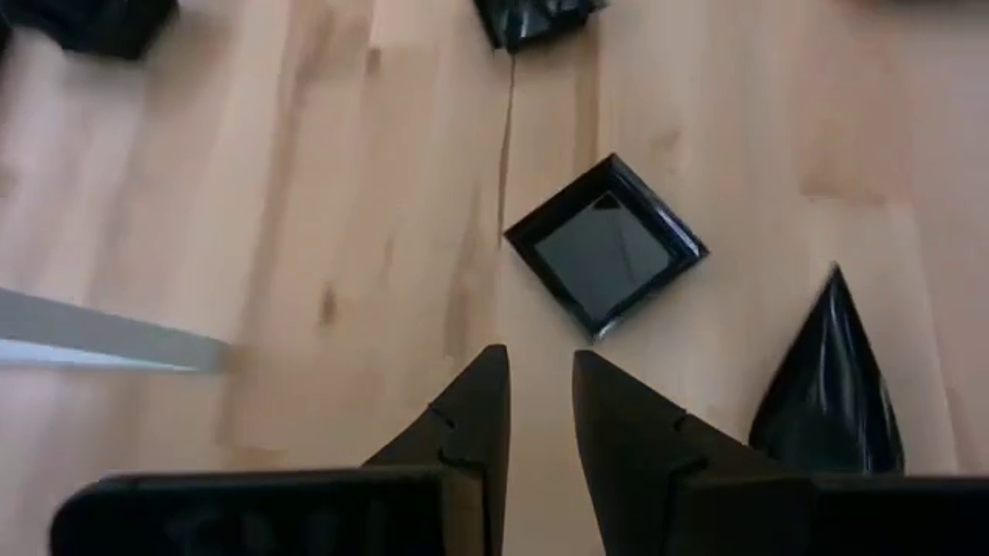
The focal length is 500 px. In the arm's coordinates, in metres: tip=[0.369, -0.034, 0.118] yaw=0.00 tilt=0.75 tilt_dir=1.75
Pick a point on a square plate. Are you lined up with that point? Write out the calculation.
Square plate: pixel (608, 244)
Going straight down, the gripper lands at: (567, 424)
Error right in the image ≈ 0.022 m
Error up in the image ≈ 0.074 m
Image right, in the arm's axes = (cos(yaw), sin(yaw)) = (cos(0.00), sin(0.00)) = (1.000, 0.000)
Image up, in the arm's axes = (-sin(yaw), cos(yaw)) = (0.000, 1.000)
Move = error right · image right + error up · image up = 0.022 · (1.000, 0.000) + 0.074 · (0.000, 1.000) = (0.022, 0.074) m
Goal = tip + move = (0.369, -0.034) + (0.022, 0.074) = (0.391, 0.040) m
Length of the move = √(0.022² + 0.074²) = 0.077 m
Lined up (within 0.02 m)? 0.077 ≥ 0.02, so no
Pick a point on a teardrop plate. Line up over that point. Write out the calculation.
Teardrop plate: pixel (829, 391)
Going straight down, the gripper lands at: (567, 424)
Error right in the image ≈ 0.095 m
Error up in the image ≈ 0.007 m
Image right, in the arm's axes = (cos(yaw), sin(yaw)) = (cos(0.00), sin(0.00)) = (1.000, 0.000)
Image up, in the arm's axes = (-sin(yaw), cos(yaw)) = (0.000, 1.000)
Move = error right · image right + error up · image up = 0.095 · (1.000, 0.000) + 0.007 · (0.000, 1.000) = (0.095, 0.007) m
Goal = tip + move = (0.369, -0.034) + (0.095, 0.007) = (0.464, -0.027) m
Length of the move = √(0.095² + 0.007²) = 0.095 m
Lined up before the move (within 0.02 m)? 0.095 ≥ 0.02, so no
